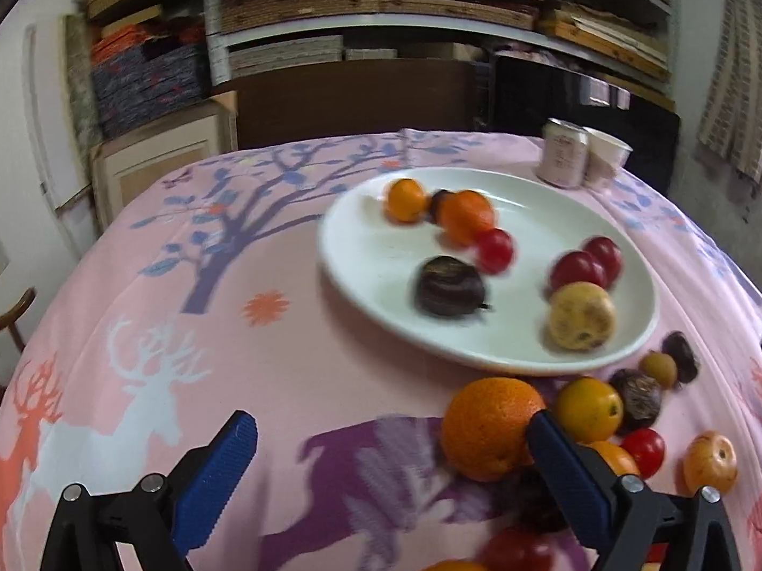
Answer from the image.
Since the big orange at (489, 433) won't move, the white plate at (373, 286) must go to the right in the image to meet it.
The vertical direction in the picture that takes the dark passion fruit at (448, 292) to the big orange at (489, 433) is down.
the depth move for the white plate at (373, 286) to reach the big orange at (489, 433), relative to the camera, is closer
